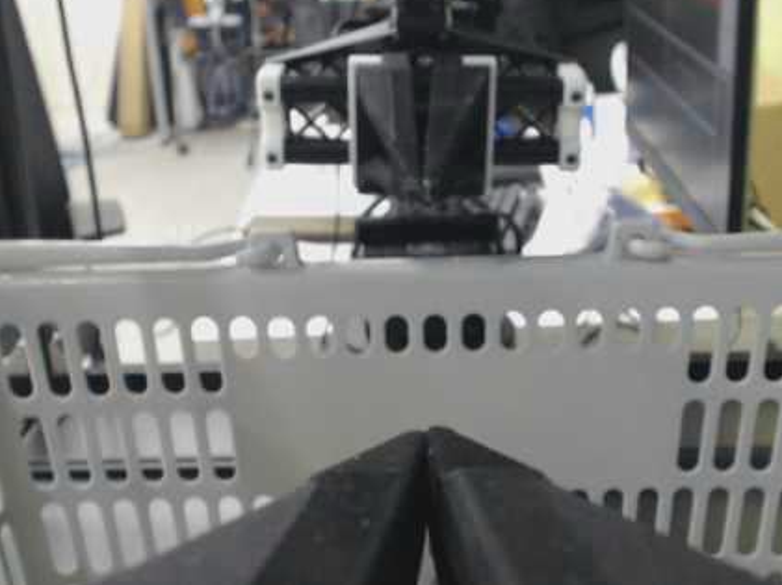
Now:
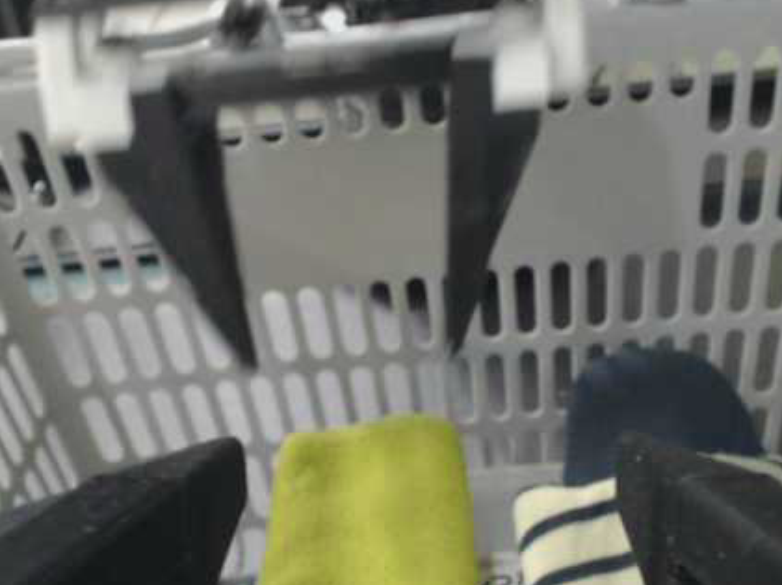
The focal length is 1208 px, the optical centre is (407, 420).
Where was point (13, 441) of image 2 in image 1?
out of view
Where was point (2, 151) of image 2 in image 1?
[27, 339]
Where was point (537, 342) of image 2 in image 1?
hidden
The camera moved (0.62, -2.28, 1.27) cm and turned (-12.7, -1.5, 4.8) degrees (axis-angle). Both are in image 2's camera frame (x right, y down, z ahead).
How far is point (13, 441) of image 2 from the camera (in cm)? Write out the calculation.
Match in image 1: out of view, so can't triangulate
Depth by eye: about 44.9 cm
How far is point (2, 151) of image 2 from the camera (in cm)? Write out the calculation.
Match in image 1: (27, 339)
Lens distortion: small
Without the rotation = (27, 339) rotated by (12.7, 1.5, -4.8) degrees = (31, 96)
Parallax in y = 96 - 151 = -55 px
Pixels from centre = 96 - 420 = -324 px
Depth = (focal length * move down - pixels from centre * move ahead) / parallax = (1208 * (-2.28) - (-324) * 1.27) / (-55) = (-2754.24 - (-411.48)) / (-55) = -2342.76 / (-55) = 42.6 cm
